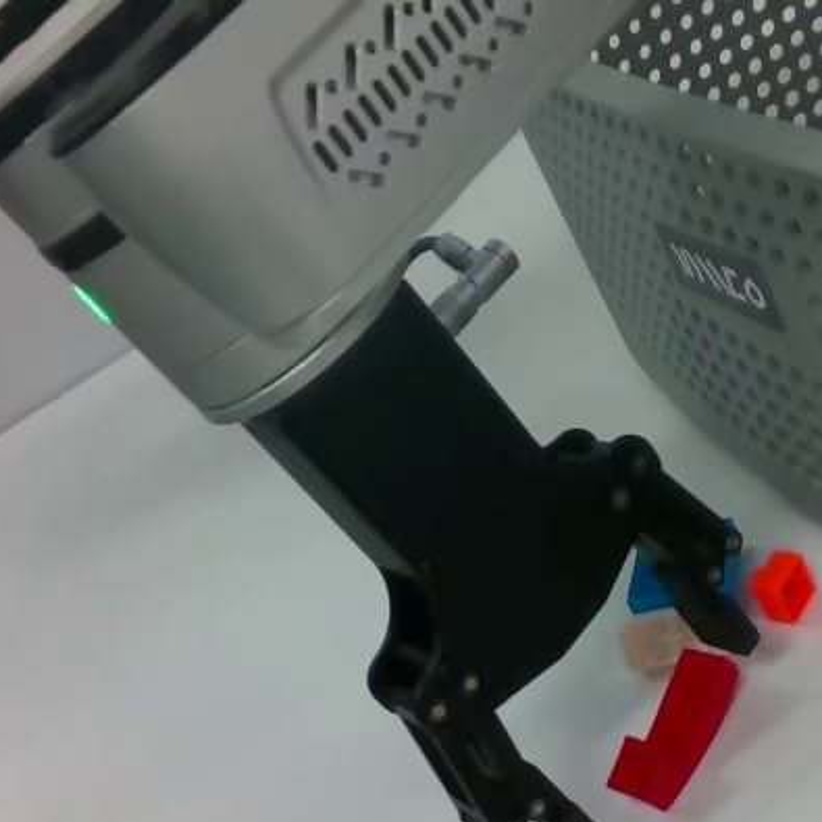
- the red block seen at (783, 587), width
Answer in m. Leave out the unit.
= 0.018
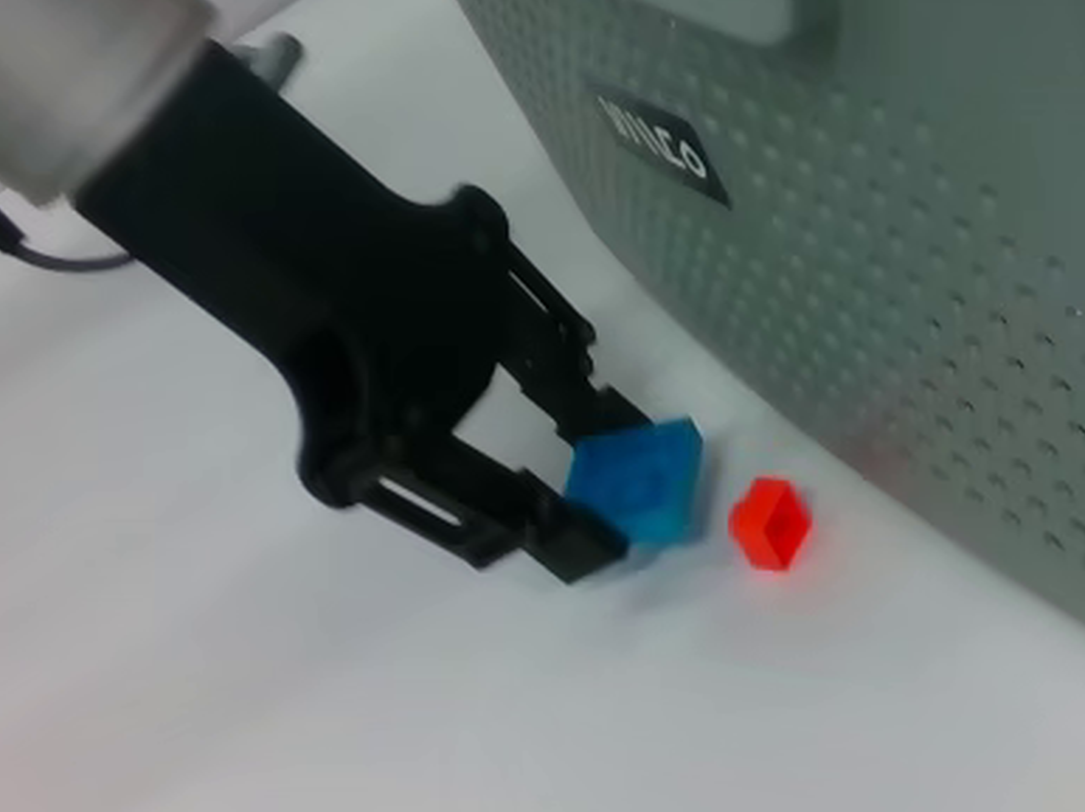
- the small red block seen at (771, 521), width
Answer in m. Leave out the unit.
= 0.018
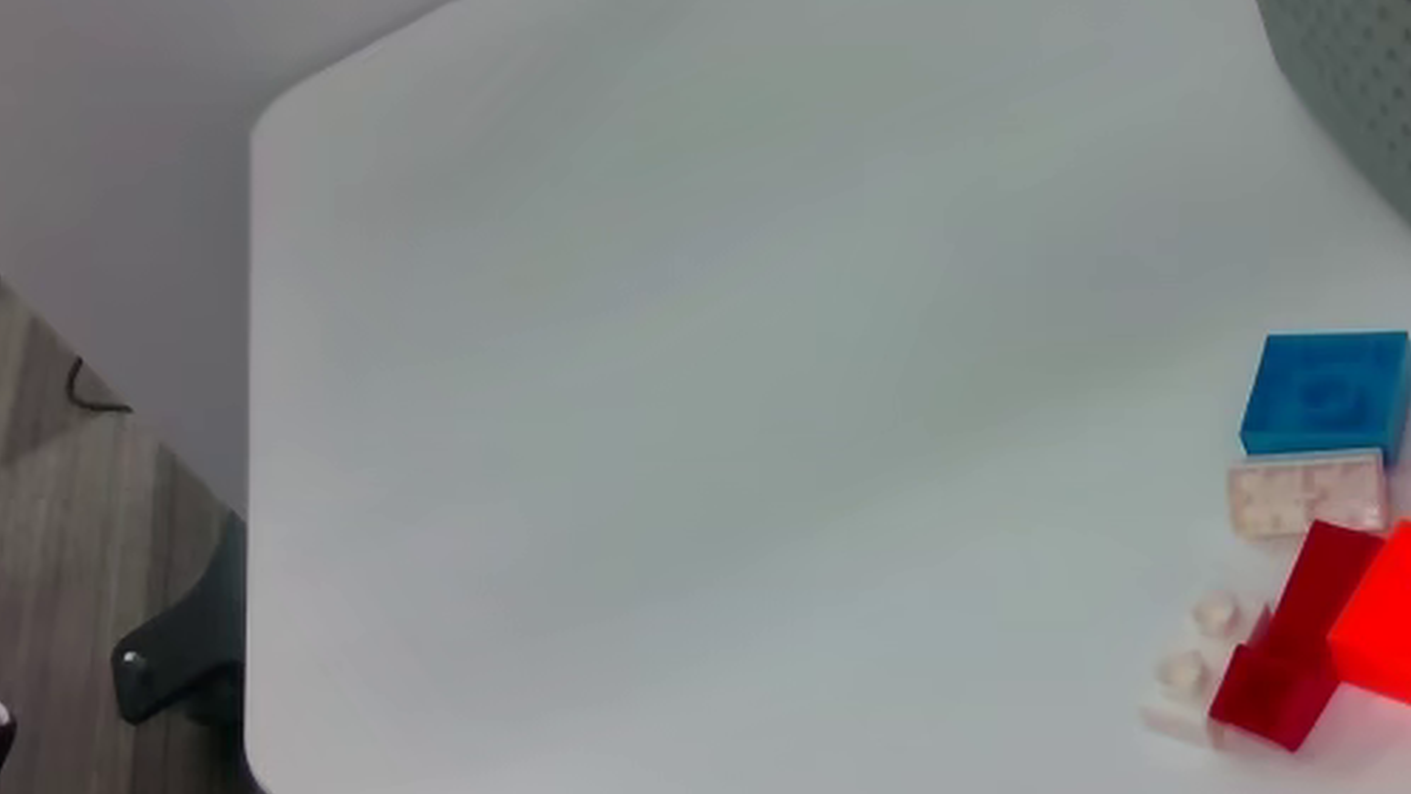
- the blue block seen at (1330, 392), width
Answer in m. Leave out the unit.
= 0.033
